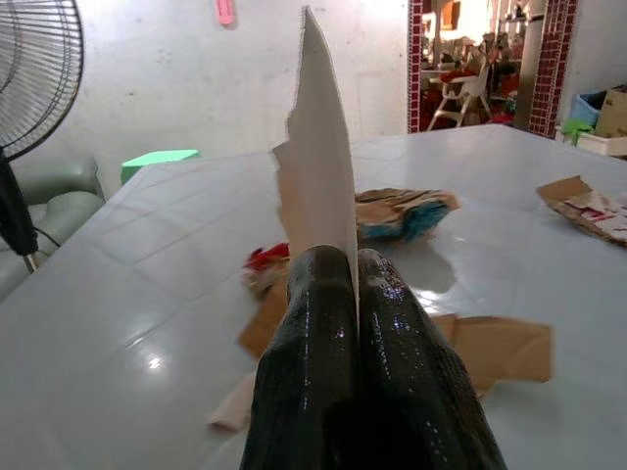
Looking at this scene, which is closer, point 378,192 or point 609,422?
point 609,422

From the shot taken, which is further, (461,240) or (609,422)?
(461,240)

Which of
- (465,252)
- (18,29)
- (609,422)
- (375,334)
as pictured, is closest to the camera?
(375,334)

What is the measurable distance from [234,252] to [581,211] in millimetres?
346

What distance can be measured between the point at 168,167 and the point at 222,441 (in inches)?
26.15

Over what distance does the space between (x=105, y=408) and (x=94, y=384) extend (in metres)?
0.025

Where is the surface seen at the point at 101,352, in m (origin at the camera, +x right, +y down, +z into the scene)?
(-0.148, 0.082, 0.272)

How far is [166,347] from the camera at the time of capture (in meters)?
0.272

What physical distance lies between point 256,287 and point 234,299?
0.077 ft

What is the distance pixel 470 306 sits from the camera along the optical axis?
0.932ft

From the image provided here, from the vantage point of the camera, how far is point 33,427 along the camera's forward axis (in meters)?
0.218

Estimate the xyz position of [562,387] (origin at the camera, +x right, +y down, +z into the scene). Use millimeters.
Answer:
(130, 81, 209)

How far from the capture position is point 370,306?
0.071 meters

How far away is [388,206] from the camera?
1.234 feet

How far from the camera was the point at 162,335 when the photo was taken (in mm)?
285

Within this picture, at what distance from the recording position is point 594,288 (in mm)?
294

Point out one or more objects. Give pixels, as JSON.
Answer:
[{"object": "thin white card scrap", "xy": [321, 146]}]

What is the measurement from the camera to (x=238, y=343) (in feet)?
0.885
